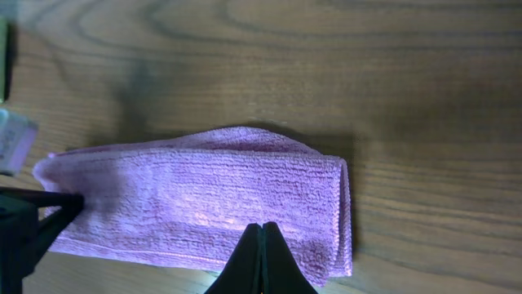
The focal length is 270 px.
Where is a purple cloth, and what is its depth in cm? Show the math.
Pixel: (176, 192)
Edges: (187, 267), (203, 132)
Span in pixels = √((203 − 187)² + (267 − 132)²) = 136 px
Real span ≈ 11.0 cm
Distance from the camera = focal length × real span / span in pixels = 270 × 11.0 / 136 = 21.8 cm
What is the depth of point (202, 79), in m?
0.247
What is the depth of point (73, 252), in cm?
25.5
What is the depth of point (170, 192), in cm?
21.4
